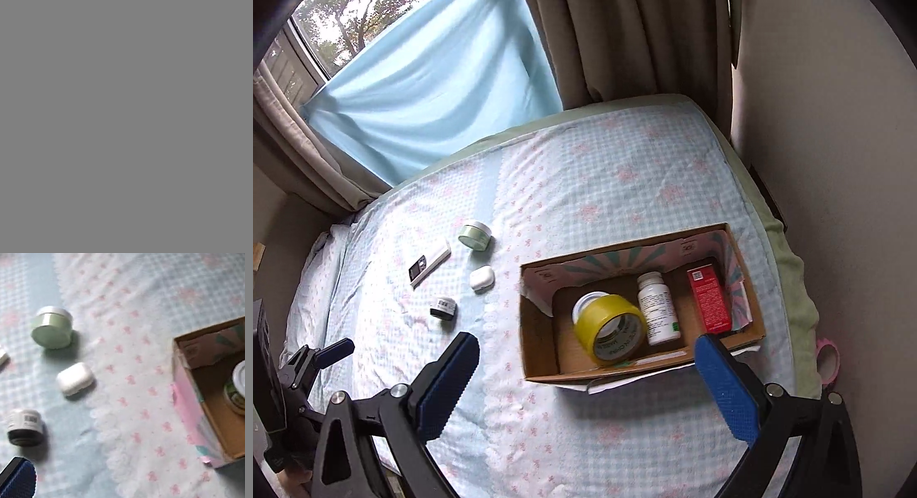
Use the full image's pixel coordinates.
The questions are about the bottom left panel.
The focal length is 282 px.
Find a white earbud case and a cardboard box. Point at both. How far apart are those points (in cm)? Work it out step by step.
White earbud case: at (75, 379), depth ≈ 43.4 cm
Cardboard box: at (203, 417), depth ≈ 33.5 cm
Gap across the image ≈ 19.0 cm
Depth gap = 43.4 - 33.5 = 9.9 cm
Distance = sqrt(gap across the image^2 + depth gap^2) = sqrt(19.0^2 + 9.9^2) = 21.4 cm
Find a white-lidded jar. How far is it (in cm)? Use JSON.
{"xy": [242, 376], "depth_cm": 39.0}
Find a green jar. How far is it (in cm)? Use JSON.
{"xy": [52, 328], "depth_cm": 42.8}
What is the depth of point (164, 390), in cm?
44.3
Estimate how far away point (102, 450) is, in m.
0.40
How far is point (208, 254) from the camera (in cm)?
57.6
